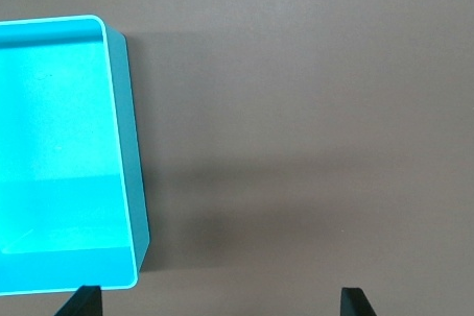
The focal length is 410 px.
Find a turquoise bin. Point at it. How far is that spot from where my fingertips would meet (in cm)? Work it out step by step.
Where the fingertips would meet: pixel (223, 297), depth ~ 16.4 cm
Turquoise bin: pixel (26, 145), depth ~ 55.2 cm
Forward = object depth - fingertip depth = 55.2 - 16.4 = 38.8 cm
Right of the fingertips ~ -29.5 cm
Down from the fingertips ~ -6.1 cm
Straight-line distance = sqrt(forward**2 + right**2 + down**2) = sqrt(38.8**2 + (-29.5)**2 + (-6.1)**2) = 49.1 cm
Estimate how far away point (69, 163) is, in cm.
55.8
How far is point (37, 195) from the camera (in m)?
0.567
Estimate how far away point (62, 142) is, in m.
0.552
